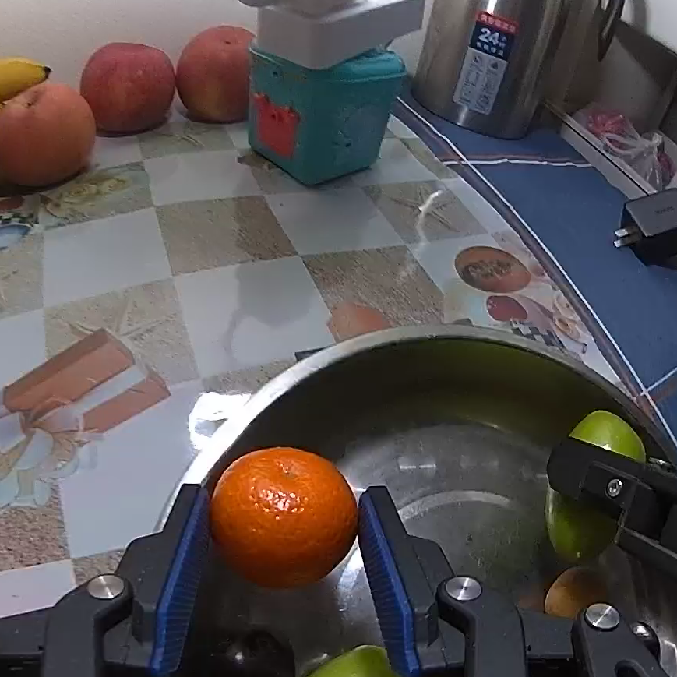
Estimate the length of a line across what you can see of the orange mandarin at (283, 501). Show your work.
Actual size ~ 3.7 cm
Edge pixels: (283, 446), (283, 588)
Size in pixels = 588 - 446 = 142 px
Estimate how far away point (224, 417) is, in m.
0.19
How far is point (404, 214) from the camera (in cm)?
28.4
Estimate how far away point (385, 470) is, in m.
0.19
